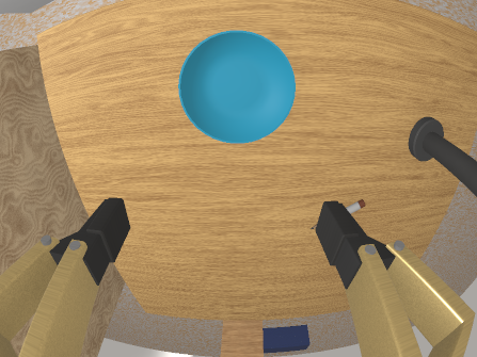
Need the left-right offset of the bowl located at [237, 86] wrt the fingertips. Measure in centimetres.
right 1.9
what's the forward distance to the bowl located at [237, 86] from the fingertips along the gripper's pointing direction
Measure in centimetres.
26.9
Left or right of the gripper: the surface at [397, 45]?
right
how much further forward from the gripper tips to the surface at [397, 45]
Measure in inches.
10.0
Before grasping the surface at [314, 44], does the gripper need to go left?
no
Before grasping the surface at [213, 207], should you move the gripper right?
no
